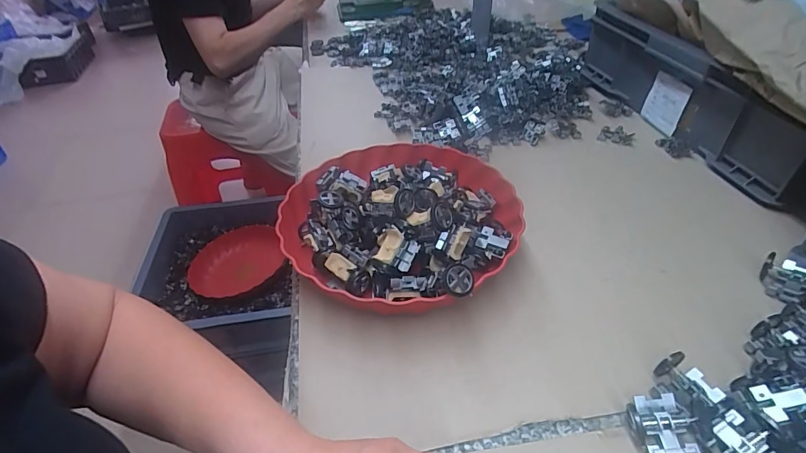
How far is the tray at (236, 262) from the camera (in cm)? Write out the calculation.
Edges: (187, 281), (279, 244)
Real size: about 26.7 cm
Apparent size = sqrt((279 - 187)^2 + (281 - 244)^2) = 99 px
Focal length: about 430 px
Depth = focal length * real size / apparent size = 430 * 26.7 / 99 = 116.0 cm
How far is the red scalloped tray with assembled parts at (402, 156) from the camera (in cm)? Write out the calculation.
Edges: (275, 228), (525, 228)
Real size: about 26.6 cm
Apparent size = 525 - 275 = 250 px
Depth = focal length * real size / apparent size = 430 * 26.6 / 250 = 45.8 cm
